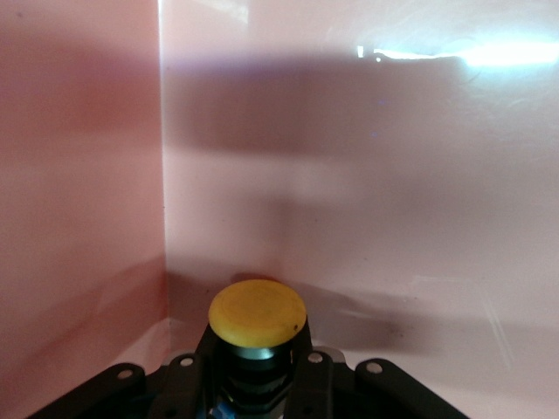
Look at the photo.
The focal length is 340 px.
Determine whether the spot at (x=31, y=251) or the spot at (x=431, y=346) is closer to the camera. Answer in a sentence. Measured from the camera, the closer of the spot at (x=31, y=251) and the spot at (x=431, y=346) is the spot at (x=31, y=251).
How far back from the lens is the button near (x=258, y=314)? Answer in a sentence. The picture puts the button near (x=258, y=314) at a depth of 0.132 m.
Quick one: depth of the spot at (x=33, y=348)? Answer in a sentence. The distance between the lens and the spot at (x=33, y=348) is 0.112 m.
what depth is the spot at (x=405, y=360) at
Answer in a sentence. The spot at (x=405, y=360) sits 0.149 m from the camera.
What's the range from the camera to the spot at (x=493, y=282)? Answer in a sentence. Looking through the camera, the spot at (x=493, y=282) is about 0.125 m away.
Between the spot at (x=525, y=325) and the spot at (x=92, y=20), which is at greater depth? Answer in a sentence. Of the spot at (x=525, y=325) and the spot at (x=92, y=20), the camera is farther from the spot at (x=525, y=325).
